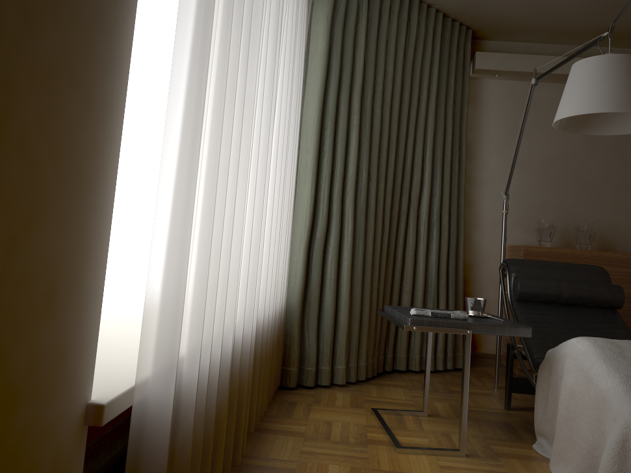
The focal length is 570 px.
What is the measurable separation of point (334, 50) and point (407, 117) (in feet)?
2.45

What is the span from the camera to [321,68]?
3.16 meters

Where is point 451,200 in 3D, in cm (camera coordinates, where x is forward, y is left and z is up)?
(404, -96, 26)

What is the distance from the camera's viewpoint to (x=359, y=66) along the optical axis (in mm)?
3347

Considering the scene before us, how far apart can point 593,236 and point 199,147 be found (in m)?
3.54

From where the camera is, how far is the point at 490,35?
4.24m

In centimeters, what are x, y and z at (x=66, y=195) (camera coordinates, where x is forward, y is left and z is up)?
(87, 38, 6)

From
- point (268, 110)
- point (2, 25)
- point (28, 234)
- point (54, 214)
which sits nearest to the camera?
point (2, 25)

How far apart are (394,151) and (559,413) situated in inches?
74.0

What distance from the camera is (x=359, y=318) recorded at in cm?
339

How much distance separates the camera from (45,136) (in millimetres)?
787

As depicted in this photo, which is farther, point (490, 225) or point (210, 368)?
point (490, 225)

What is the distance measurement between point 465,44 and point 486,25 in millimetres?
196

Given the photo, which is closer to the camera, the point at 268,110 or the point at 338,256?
the point at 268,110

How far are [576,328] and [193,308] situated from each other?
240cm

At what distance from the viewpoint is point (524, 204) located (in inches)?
170

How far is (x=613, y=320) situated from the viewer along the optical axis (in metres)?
3.08

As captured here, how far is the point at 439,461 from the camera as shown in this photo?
2.27 meters

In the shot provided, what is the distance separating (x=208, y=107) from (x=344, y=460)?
1495 millimetres

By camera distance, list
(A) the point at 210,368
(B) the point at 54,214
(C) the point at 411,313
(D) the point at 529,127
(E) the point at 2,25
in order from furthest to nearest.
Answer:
(D) the point at 529,127
(C) the point at 411,313
(A) the point at 210,368
(B) the point at 54,214
(E) the point at 2,25

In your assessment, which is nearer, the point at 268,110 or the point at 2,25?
the point at 2,25

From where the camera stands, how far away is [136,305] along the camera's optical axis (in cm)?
240

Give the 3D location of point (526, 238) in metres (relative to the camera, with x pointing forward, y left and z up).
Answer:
(4.30, -1.57, -0.01)
